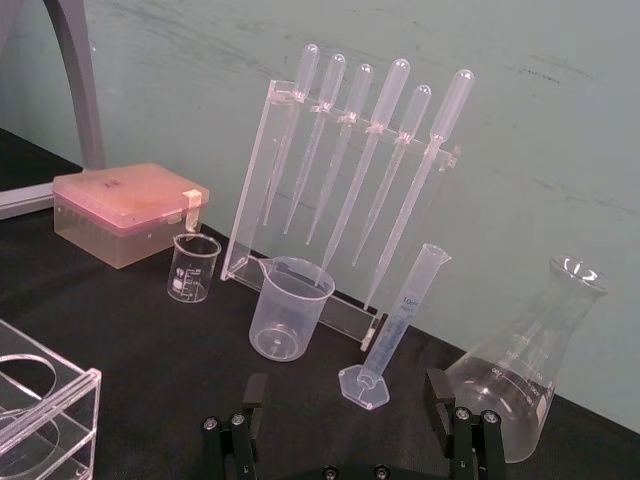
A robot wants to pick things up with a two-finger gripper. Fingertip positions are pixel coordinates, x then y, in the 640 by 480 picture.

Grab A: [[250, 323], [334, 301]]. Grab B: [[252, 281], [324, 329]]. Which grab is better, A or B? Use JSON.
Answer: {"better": "B", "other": "blocked"}

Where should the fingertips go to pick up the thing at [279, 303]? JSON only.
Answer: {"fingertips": [[243, 278], [337, 327]]}

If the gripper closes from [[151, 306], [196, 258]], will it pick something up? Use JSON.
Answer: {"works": false, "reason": "blocked"}

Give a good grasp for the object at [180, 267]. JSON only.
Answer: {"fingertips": [[160, 253], [224, 294]]}

